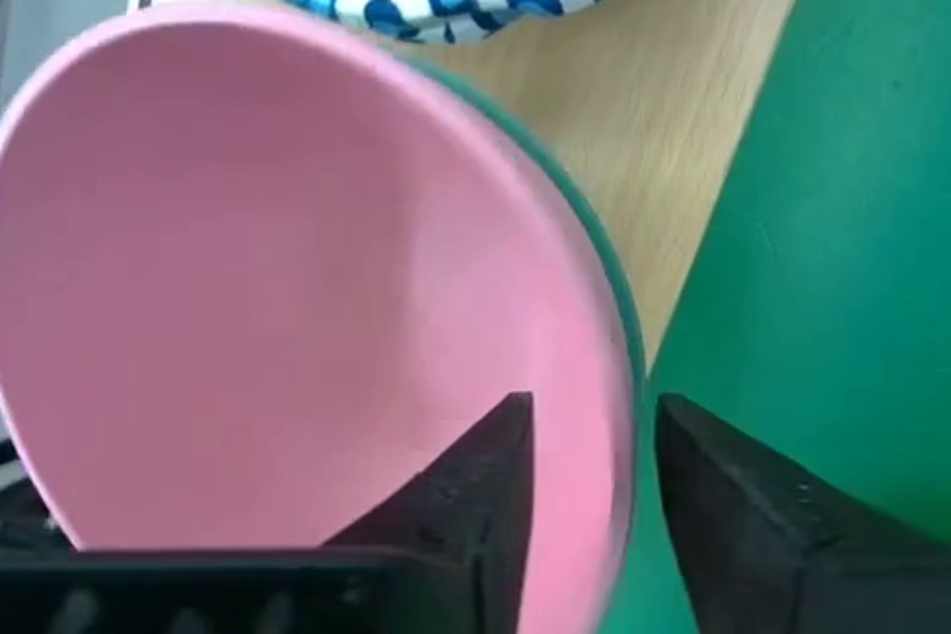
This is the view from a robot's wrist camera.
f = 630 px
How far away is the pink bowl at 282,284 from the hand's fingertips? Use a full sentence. The pink bowl at 282,284 is located 12.4 centimeters from the end effector's fingertips.
